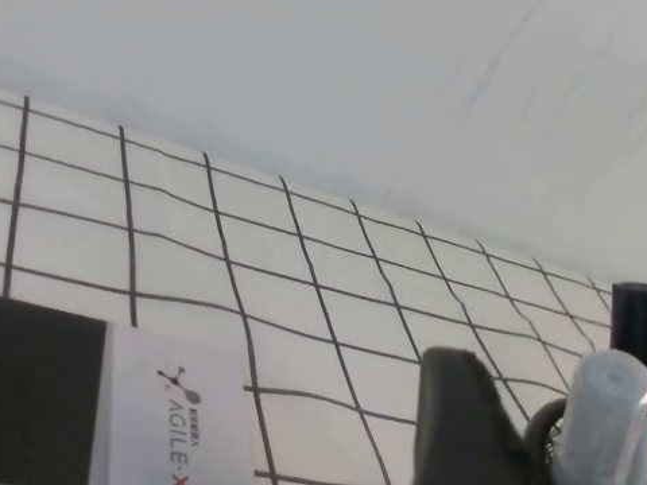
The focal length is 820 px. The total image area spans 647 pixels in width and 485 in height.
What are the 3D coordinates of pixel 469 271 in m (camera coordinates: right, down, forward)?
(0.095, 0.019, 0.538)

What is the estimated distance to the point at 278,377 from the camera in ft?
1.166

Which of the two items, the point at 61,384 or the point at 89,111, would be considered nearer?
the point at 61,384

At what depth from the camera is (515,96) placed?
50.8 centimetres

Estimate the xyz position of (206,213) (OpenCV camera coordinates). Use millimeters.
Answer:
(-63, -16, 441)

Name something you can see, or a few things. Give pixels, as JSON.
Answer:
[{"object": "white marker", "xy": [597, 443]}]

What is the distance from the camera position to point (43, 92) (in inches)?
17.55

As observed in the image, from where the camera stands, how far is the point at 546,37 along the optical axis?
486 mm

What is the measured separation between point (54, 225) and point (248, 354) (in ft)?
0.346

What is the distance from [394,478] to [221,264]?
136 mm

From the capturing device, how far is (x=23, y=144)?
40.9 centimetres

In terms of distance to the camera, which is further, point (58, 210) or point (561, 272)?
point (561, 272)

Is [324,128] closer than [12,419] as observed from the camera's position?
No

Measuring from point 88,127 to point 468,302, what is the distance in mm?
246

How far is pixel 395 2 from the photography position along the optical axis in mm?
452

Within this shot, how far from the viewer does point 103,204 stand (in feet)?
1.312

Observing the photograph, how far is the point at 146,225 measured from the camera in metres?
0.403
